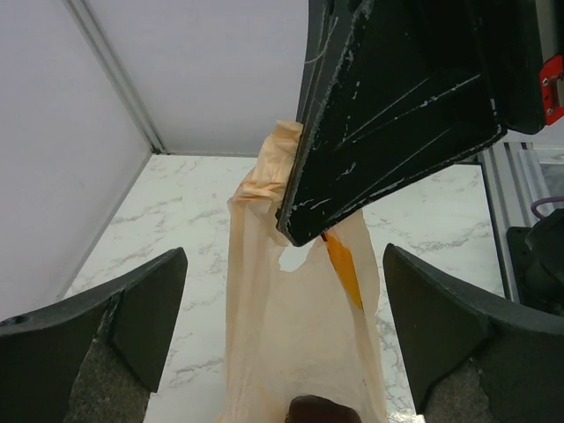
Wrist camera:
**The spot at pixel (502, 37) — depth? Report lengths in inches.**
around 4 in

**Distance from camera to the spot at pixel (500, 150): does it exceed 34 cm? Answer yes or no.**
yes

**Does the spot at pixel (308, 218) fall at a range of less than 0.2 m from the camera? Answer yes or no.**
yes

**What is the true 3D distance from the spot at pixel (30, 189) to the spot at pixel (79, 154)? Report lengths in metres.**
around 0.12 m

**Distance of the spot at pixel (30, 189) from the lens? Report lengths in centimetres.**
around 55 cm

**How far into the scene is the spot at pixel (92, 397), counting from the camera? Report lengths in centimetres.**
around 8 cm

